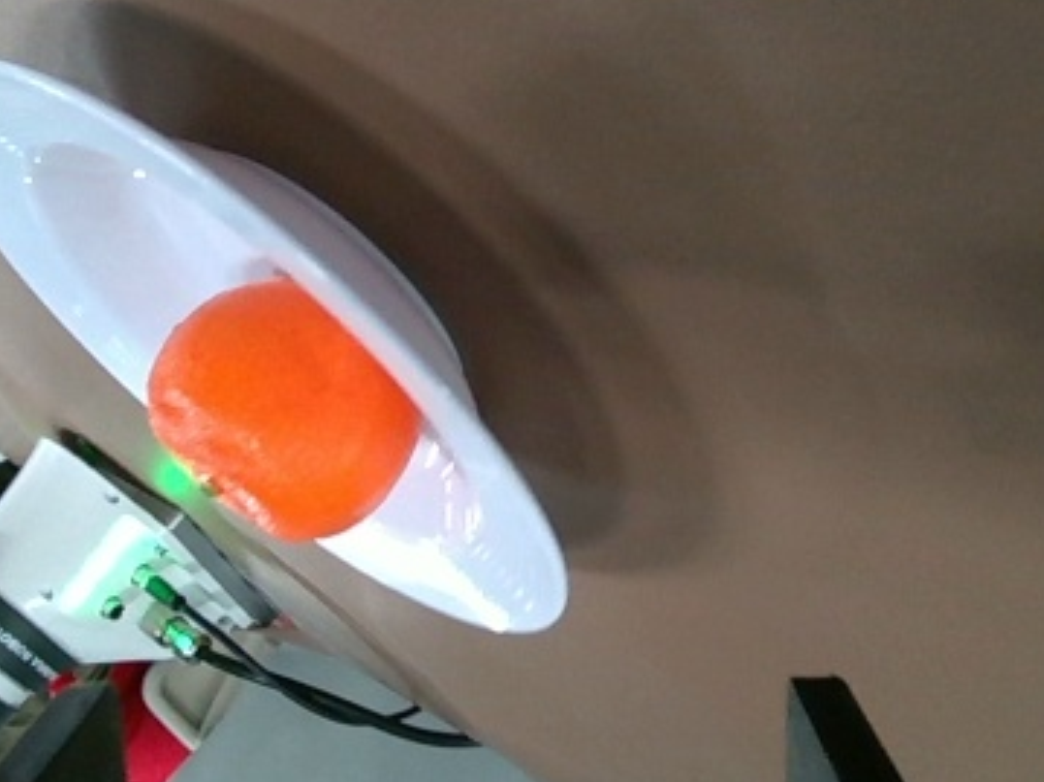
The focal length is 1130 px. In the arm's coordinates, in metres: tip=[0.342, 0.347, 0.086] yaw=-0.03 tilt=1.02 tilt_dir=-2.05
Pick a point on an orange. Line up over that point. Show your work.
Orange: pixel (266, 396)
Where the gripper would land: (748, 289)
Error right in the image ≈ -0.097 m
Error up in the image ≈ -0.078 m
Image right, in the arm's axes = (cos(yaw), sin(yaw)) = (cos(-0.03), sin(-0.03)) = (1.000, -0.030)
Image up, in the arm's axes = (-sin(yaw), cos(yaw)) = (0.030, 1.000)
Move = error right * image right + error up * image up = -0.097 * (1.000, -0.030) + (-0.078) * (0.030, 1.000) = (-0.099, -0.075) m
Goal = tip + move = (0.342, 0.347) + (-0.099, -0.075) = (0.243, 0.272) m
Length of the move = sqrt((-0.099)^2 + (-0.075)^2) = 0.124 m
Lined up already (within 0.02 m)? 0.124 >= 0.02, so no
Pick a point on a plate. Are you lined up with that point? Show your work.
Plate: pixel (123, 225)
Where the gripper would land: (748, 289)
Error right in the image ≈ -0.178 m
Error up in the image ≈ -0.096 m (as if seen from straight overhead; perspective puts the point's pixel above the landing spot)
Image right, in the arm's axes = (cos(yaw), sin(yaw)) = (cos(-0.03), sin(-0.03)) = (1.000, -0.030)
Image up, in the arm's axes = (-sin(yaw), cos(yaw)) = (0.030, 1.000)
Move = error right * image right + error up * image up = -0.178 * (1.000, -0.030) + (-0.096) * (0.030, 1.000) = (-0.181, -0.091) m
Goal = tip + move = (0.342, 0.347) + (-0.181, -0.091) = (0.161, 0.256) m
Length of the move = sqrt((-0.181)^2 + (-0.091)^2) = 0.203 m
Lined up (within 0.02 m)? 0.203 >= 0.02, so no
